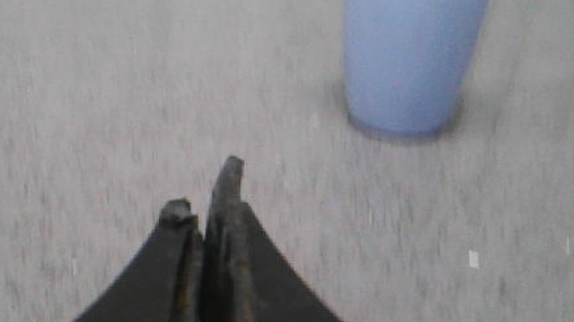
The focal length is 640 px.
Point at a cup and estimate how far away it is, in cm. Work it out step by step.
Location: (418, 26)
Endpoints: (343, 20), (480, 31)
Apparent span = √((480 − 343)² + (31 − 20)²) = 137 px
Physical span ≈ 7.0 cm
Depth = focal length × physical span / apparent span = 640 × 7.0 / 137 = 32.7 cm
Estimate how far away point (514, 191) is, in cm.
31.2
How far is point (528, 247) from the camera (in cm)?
27.1
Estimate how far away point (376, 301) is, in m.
0.238
